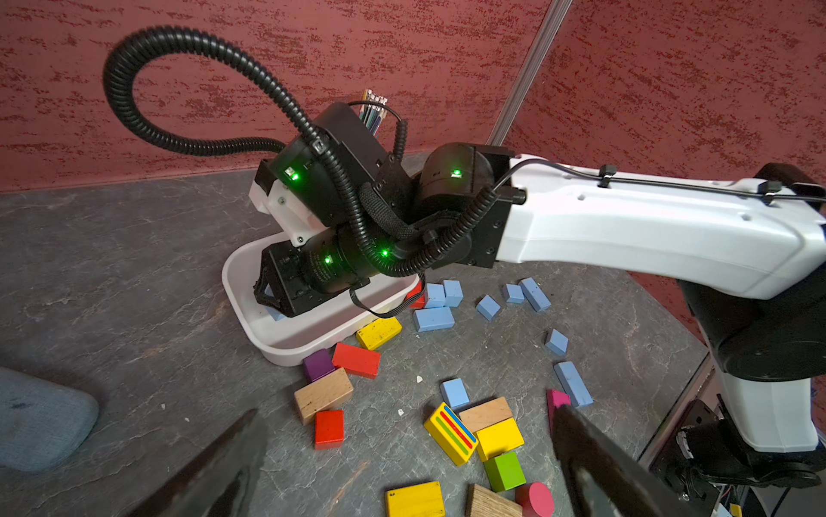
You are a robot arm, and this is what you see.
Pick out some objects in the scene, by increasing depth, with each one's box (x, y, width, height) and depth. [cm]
1. red wooden block: [315, 410, 29, 40]; 30.7 cm
2. green cube block: [483, 451, 43, 41]; 32.7 cm
3. natural wood block: [295, 368, 58, 57]; 33.5 cm
4. yellow wooden block: [424, 403, 54, 63]; 34.3 cm
5. purple block: [303, 349, 32, 34]; 34.7 cm
6. yellow wooden block: [476, 418, 48, 44]; 36.1 cm
7. red wooden block: [332, 343, 49, 36]; 37.8 cm
8. light blue block: [441, 378, 29, 33]; 38.3 cm
9. yellow wooden block: [356, 318, 46, 32]; 40.8 cm
10. light blue block: [554, 361, 39, 46]; 44.3 cm
11. light blue block: [414, 307, 41, 25]; 45.4 cm
12. light blue block: [546, 329, 23, 27]; 48.5 cm
13. light blue block: [477, 295, 24, 26]; 49.2 cm

